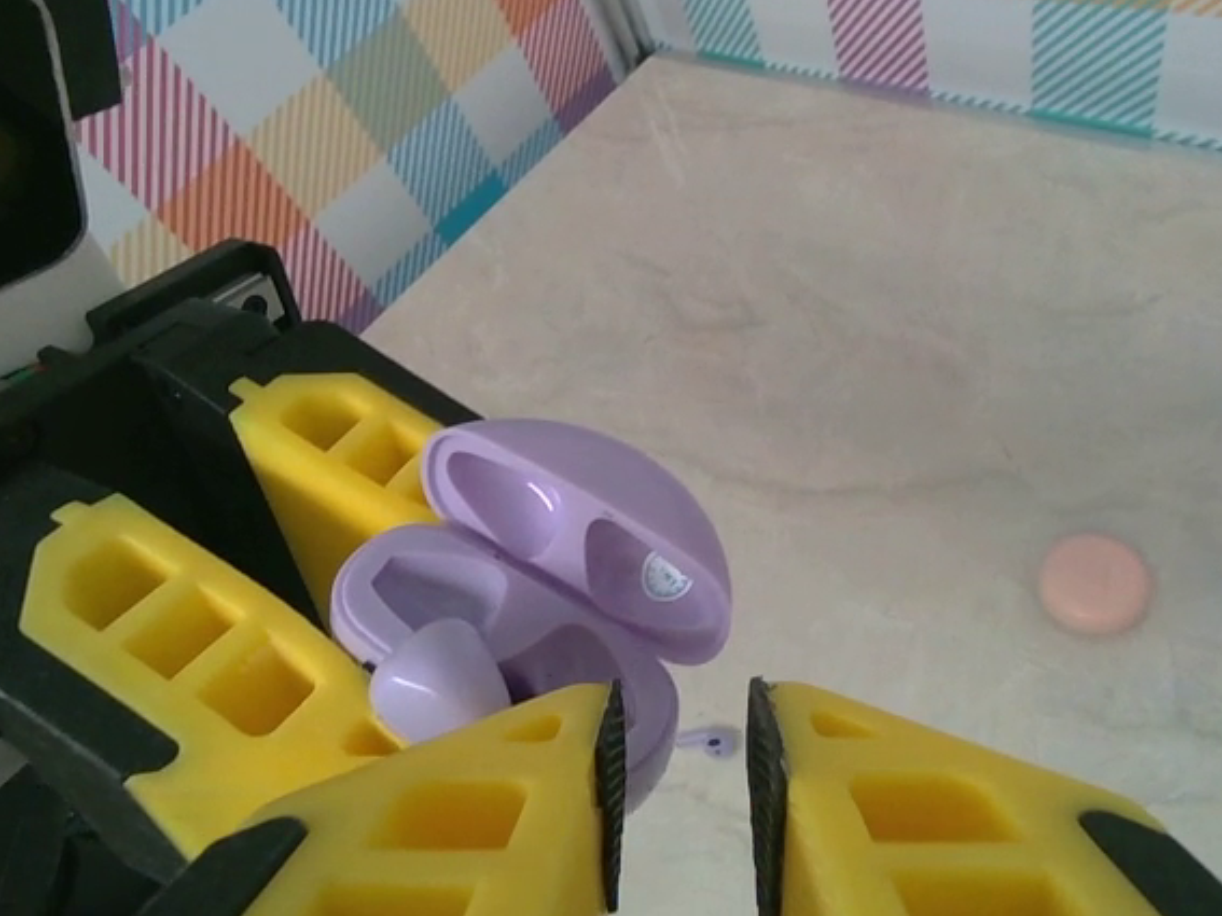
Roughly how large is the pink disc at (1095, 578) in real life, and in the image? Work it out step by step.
Actual size ≈ 4.8 cm
Edge pixels: (1095, 535), (1095, 634)
Size in pixels = 634 - 535 = 99 px
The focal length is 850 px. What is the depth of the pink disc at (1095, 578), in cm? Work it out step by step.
Distance = focal length × actual size / size in pixels = 850 × 4.8 / 99 = 41.2 cm
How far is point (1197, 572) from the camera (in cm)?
40.4
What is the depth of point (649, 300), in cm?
63.8
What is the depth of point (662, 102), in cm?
79.2
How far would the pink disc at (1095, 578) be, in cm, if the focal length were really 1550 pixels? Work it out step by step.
Distance = focal length × actual size / size in pixels = 1550 × 4.8 / 99 = 75.2 cm
